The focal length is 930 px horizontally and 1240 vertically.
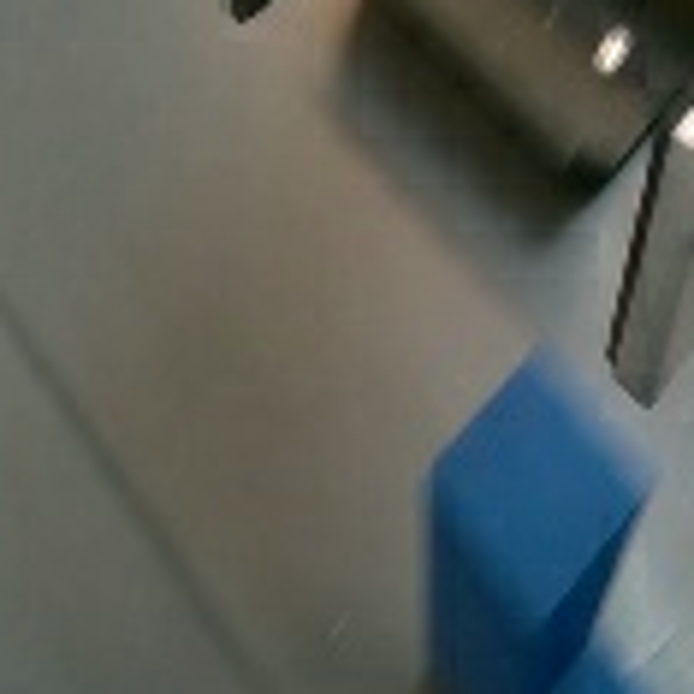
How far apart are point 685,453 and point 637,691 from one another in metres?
0.077

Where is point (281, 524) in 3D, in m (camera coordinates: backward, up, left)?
(-0.279, -0.040, 0.019)

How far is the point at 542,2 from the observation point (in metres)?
0.340

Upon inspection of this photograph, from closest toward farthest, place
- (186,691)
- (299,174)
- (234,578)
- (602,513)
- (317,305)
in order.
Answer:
(602,513)
(186,691)
(234,578)
(317,305)
(299,174)

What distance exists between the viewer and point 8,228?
329 mm

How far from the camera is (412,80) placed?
1.119 feet

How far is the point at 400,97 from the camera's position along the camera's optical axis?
0.338m

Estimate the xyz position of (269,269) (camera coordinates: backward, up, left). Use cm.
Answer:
(-31.4, 2.0, 2.6)

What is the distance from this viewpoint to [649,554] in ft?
0.873

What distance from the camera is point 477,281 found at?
30.6 cm

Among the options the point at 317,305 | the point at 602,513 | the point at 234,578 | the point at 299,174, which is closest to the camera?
the point at 602,513

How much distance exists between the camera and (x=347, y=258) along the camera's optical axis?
31.3cm

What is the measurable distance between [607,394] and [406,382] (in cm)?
6.3

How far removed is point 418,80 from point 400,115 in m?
0.014

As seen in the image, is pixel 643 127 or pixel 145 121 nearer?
pixel 643 127

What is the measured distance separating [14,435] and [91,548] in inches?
1.45

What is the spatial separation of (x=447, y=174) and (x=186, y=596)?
138mm

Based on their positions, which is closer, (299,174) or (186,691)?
(186,691)

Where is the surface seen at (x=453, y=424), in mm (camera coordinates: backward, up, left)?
(-287, -18, -33)

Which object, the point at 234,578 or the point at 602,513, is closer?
the point at 602,513

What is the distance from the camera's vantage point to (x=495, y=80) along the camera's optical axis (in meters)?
0.295

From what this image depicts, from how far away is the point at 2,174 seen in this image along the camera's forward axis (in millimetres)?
338

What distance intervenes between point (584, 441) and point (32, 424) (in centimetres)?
17.2
